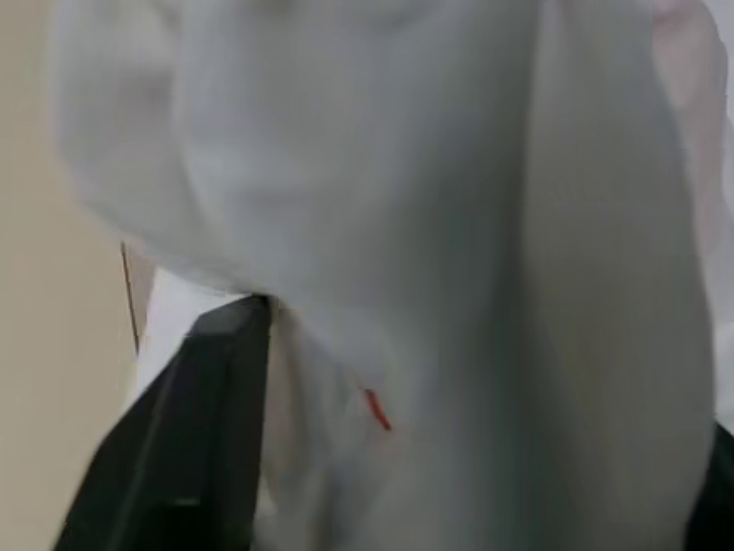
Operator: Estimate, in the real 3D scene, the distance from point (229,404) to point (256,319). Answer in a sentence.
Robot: The direct distance between point (229,404) and point (256,319) works out to 1.4 cm.
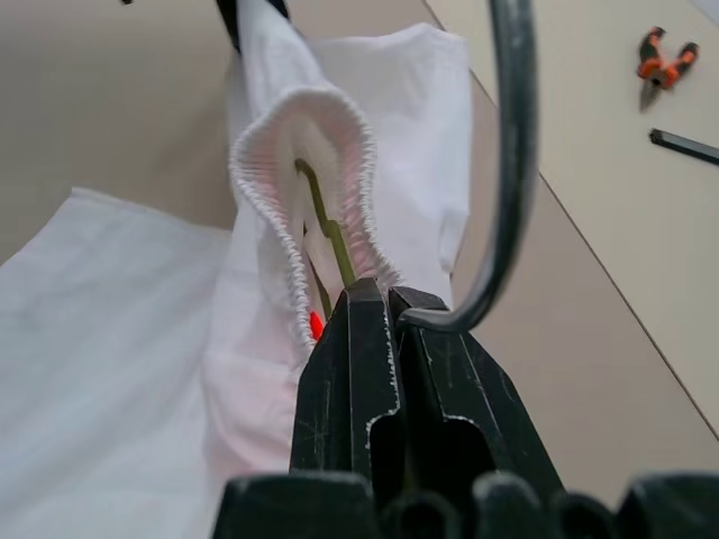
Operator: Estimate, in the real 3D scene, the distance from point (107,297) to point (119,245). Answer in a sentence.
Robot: The direct distance between point (107,297) and point (119,245) works out to 3.3 cm.
